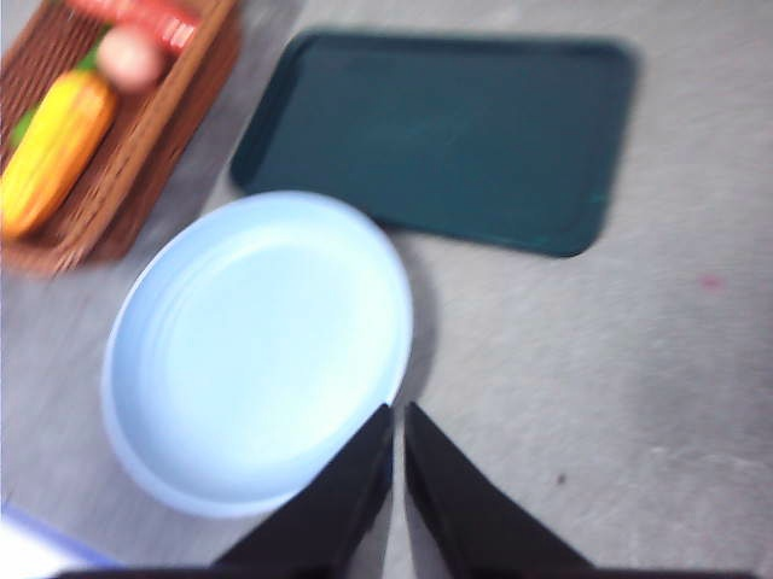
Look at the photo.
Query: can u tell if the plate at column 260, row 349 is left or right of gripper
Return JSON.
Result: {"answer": "left"}
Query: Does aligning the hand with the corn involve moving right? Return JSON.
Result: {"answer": false}
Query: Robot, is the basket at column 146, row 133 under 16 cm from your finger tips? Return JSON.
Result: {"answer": false}
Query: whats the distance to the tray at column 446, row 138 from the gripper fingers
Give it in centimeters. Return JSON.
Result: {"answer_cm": 28.4}
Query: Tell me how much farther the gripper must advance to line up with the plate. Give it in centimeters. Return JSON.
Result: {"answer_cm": 20.5}
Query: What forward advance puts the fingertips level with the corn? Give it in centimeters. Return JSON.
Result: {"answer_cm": 32.1}
